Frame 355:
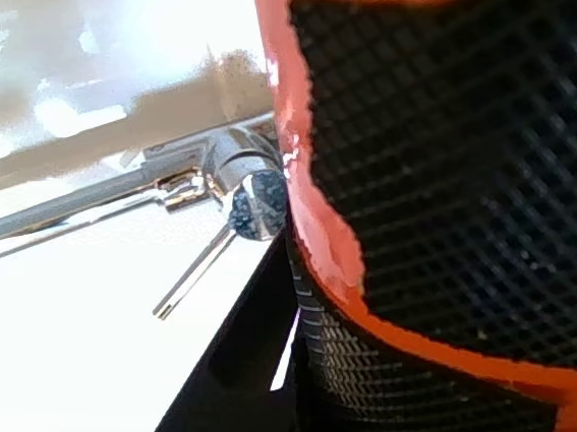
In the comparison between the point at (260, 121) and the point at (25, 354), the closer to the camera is the point at (260, 121).
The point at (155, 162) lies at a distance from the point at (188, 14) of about 10.5 centimetres.
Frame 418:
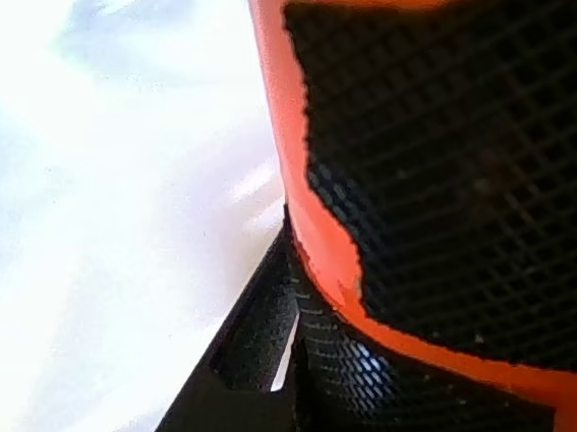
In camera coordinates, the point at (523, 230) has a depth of 5.2 centimetres.
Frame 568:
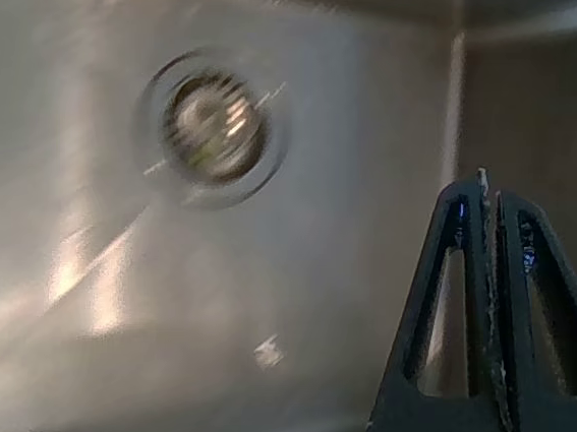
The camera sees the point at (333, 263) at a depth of 58.2 centimetres.
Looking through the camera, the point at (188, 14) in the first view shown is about 46.1 centimetres away.
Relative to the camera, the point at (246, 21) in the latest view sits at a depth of 52.1 centimetres.
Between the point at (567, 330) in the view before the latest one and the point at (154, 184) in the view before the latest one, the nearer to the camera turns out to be the point at (567, 330) in the view before the latest one.
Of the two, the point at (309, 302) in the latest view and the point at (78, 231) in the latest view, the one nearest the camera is the point at (78, 231) in the latest view.
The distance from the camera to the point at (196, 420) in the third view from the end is 8.7 centimetres.
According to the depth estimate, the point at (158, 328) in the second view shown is 49.2 centimetres from the camera.
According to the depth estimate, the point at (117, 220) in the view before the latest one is 46.2 centimetres from the camera.
